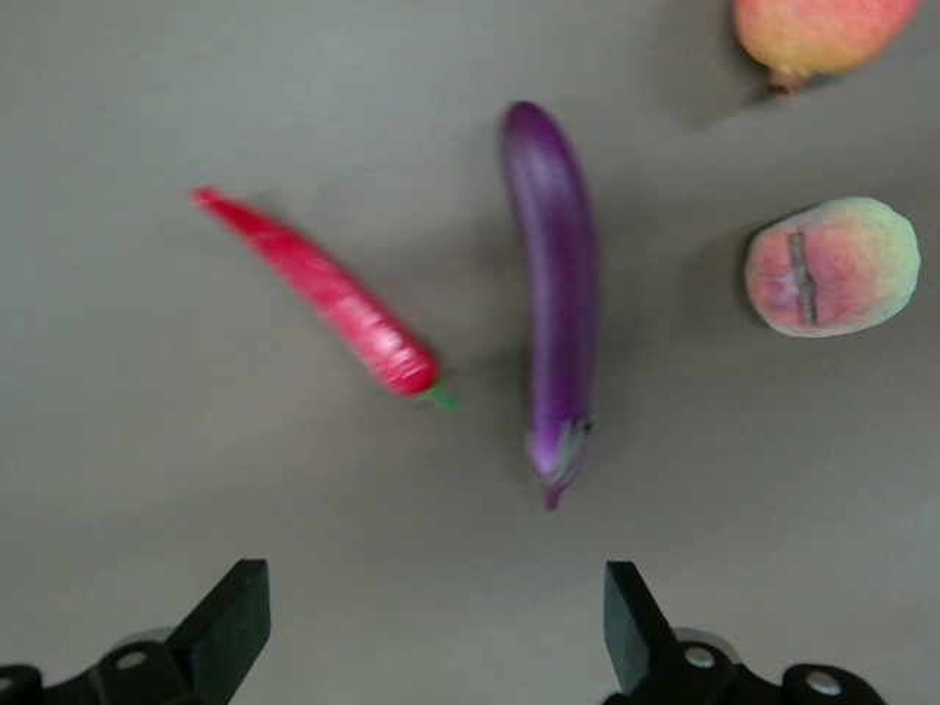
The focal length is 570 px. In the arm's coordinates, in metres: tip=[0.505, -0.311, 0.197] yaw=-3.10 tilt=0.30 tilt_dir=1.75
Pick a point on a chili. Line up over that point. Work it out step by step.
Chili: pixel (325, 294)
Where the gripper would land: (442, 335)
Gap right in the picture ≈ -0.066 m
Gap up in the picture ≈ 0.033 m
Picture right, in the arm's axes = (cos(yaw), sin(yaw)) = (cos(-3.10), sin(-3.10)) = (-0.999, -0.042)
Picture up, in the arm's axes = (-sin(yaw), cos(yaw)) = (0.042, -0.999)
Move = gap right × picture right + gap up × picture up = -0.066 × (-0.999, -0.042) + 0.033 × (0.042, -0.999) = (0.067, -0.030) m
Goal = tip + move = (0.505, -0.311) + (0.067, -0.030) = (0.572, -0.341) m
Length of the move = √(0.067² + (-0.030)²) = 0.073 m
Lined up before moving (within 0.02 m)? 0.073 ≥ 0.02, so no
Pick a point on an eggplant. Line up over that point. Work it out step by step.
Eggplant: pixel (551, 294)
Where the gripper would land: (442, 335)
Gap right in the picture ≈ 0.061 m
Gap up in the picture ≈ 0.032 m
Picture right, in the arm's axes = (cos(yaw), sin(yaw)) = (cos(-3.10), sin(-3.10)) = (-0.999, -0.042)
Picture up, in the arm's axes = (-sin(yaw), cos(yaw)) = (0.042, -0.999)
Move = gap right × picture right + gap up × picture up = 0.061 × (-0.999, -0.042) + 0.032 × (0.042, -0.999) = (-0.060, -0.035) m
Goal = tip + move = (0.505, -0.311) + (-0.060, -0.035) = (0.445, -0.346) m
Length of the move = √((-0.060)² + (-0.035)²) = 0.069 m
Lined up before moving (within 0.02 m)? 0.069 ≥ 0.02, so no
